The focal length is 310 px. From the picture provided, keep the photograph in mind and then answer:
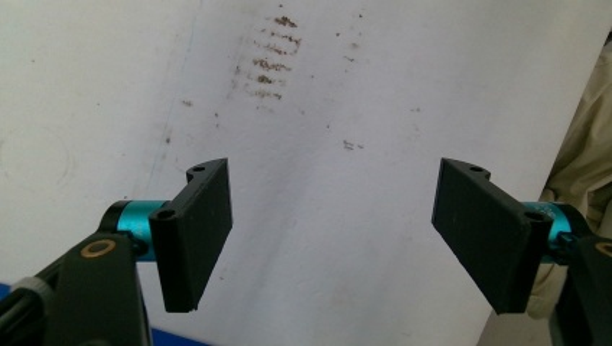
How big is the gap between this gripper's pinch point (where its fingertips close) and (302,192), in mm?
129

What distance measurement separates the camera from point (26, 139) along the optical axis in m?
0.231

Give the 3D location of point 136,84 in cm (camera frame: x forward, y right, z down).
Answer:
(23.0, -12.5, -6.6)

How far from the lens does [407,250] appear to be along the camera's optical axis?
0.249m

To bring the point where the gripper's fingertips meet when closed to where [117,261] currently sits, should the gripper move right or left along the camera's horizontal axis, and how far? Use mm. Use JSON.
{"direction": "left", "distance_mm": 48}

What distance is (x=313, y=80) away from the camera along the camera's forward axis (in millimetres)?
234

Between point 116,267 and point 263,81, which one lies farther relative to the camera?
point 263,81

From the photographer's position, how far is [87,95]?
23.0cm

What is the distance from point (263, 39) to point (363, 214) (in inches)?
5.97

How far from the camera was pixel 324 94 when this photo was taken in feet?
0.772

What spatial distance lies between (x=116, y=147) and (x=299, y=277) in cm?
17.2

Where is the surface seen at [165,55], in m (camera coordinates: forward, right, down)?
(0.229, -0.104, -0.087)

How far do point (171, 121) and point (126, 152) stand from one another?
4.1 cm

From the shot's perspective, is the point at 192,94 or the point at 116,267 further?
the point at 192,94

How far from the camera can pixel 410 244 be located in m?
0.249

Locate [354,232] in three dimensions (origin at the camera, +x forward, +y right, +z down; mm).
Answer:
(246, 38, 47)

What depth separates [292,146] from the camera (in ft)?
0.781

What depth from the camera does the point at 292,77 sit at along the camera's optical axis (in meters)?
0.233

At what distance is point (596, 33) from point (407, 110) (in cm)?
15.5

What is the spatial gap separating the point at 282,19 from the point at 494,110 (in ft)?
0.576

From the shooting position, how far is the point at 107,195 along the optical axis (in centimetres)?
23.7

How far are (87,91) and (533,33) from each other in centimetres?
33.7

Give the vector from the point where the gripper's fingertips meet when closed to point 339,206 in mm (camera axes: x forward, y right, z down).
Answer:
(130, 17, 19)

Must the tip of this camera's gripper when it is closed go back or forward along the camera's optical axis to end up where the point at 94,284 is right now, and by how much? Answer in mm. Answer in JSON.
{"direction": "back", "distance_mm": 57}

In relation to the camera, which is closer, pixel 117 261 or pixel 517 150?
pixel 117 261
